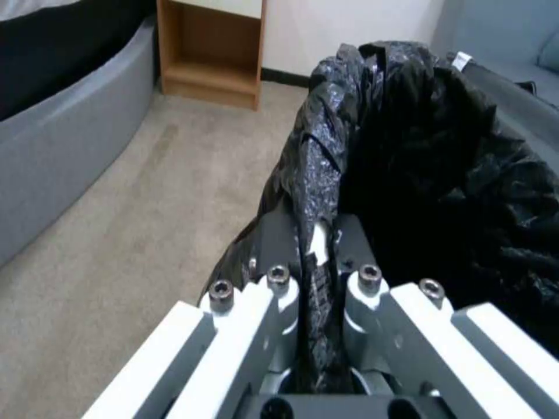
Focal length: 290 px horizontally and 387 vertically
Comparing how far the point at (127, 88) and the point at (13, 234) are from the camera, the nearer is the point at (13, 234).
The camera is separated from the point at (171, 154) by 906 millimeters.
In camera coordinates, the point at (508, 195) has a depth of 197 millimeters.
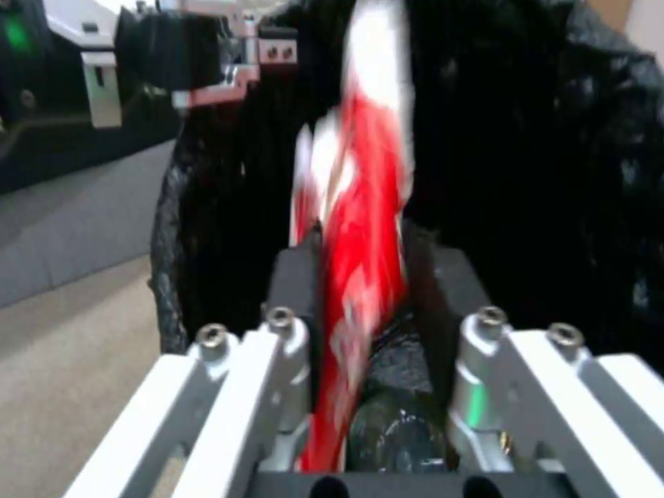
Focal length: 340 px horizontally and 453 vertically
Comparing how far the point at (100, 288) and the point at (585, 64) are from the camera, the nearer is the point at (585, 64).
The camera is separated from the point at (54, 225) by 659 millimeters.
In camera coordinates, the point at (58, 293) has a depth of 706 millimeters.
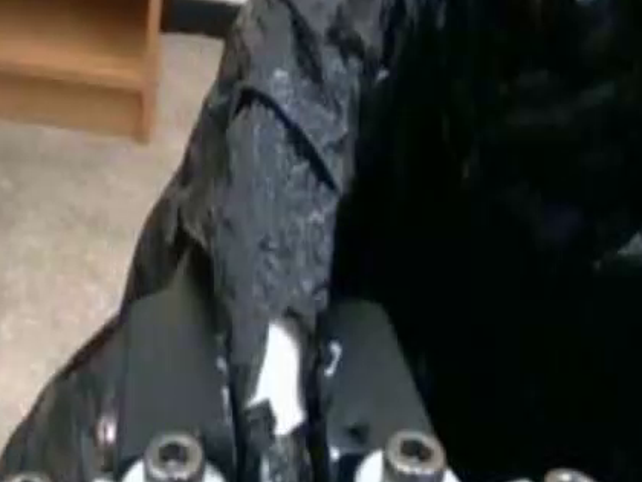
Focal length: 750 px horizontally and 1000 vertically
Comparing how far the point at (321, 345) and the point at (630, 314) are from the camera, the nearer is the point at (321, 345).
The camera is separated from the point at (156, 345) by 105 millimeters.
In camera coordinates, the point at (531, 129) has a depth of 203 millimeters.
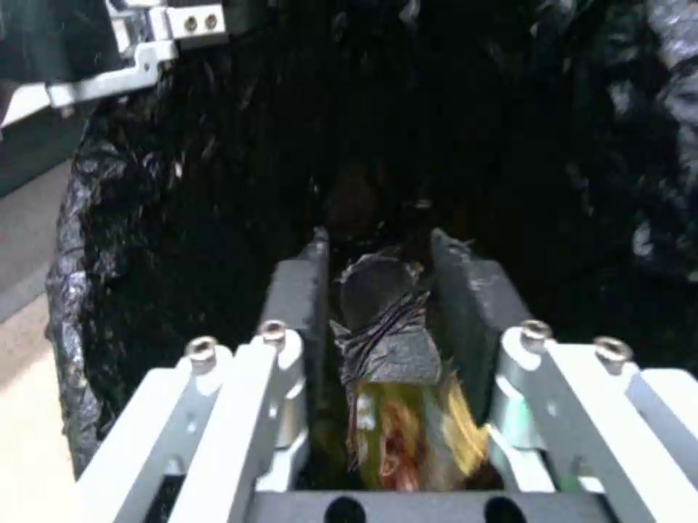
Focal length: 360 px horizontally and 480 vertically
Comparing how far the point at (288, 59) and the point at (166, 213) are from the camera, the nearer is the point at (166, 213).
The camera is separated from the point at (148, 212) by 199 millimeters.
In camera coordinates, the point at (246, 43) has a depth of 228 millimeters.
